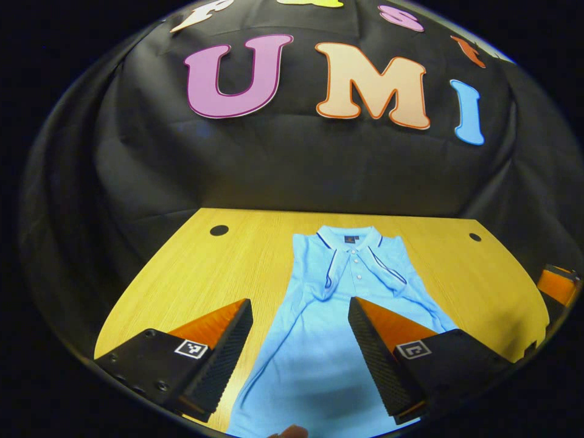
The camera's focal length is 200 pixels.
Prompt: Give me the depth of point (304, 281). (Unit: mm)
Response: 335 millimeters

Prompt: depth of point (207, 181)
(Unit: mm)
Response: 555 millimeters

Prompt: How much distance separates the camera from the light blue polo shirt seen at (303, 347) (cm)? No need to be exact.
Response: 23 centimeters

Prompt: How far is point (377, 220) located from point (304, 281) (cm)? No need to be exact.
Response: 34 centimeters

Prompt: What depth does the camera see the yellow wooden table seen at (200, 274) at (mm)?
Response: 368 millimeters

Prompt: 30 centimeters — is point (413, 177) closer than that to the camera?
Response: no

